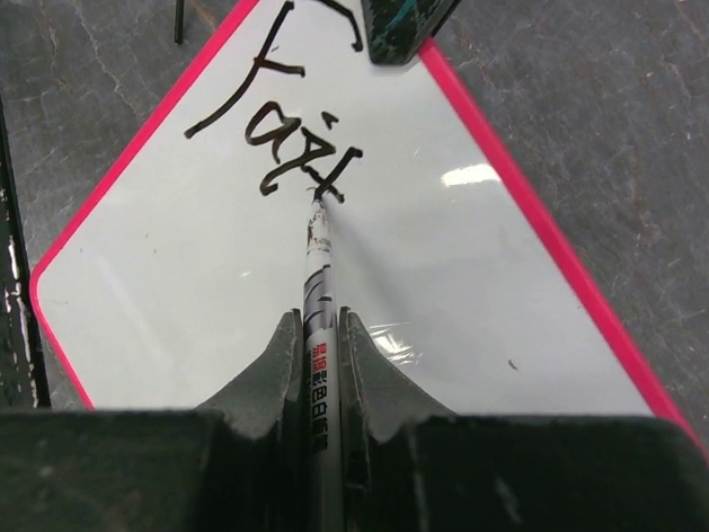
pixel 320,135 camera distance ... 7 inches
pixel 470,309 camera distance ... 7 inches
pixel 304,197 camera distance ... 7 inches
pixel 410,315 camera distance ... 7 inches
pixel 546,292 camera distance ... 6 inches
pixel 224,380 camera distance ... 9 inches
